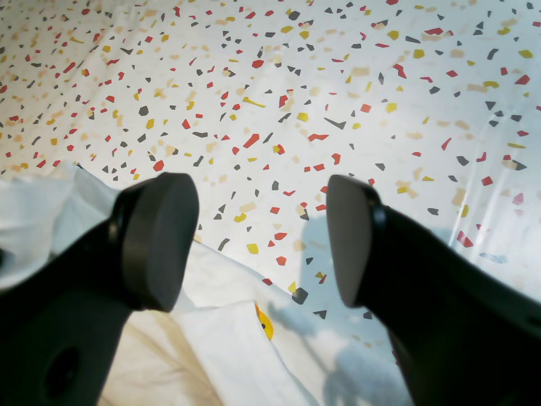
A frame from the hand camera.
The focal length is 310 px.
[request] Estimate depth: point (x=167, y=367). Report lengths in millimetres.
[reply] The depth is 288 mm.
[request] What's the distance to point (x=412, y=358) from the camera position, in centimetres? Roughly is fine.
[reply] 7 cm.
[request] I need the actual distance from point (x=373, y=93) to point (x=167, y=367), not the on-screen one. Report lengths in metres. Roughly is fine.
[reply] Close to 0.34 m.
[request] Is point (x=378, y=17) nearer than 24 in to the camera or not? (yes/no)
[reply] Yes
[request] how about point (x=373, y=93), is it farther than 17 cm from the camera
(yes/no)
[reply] Yes
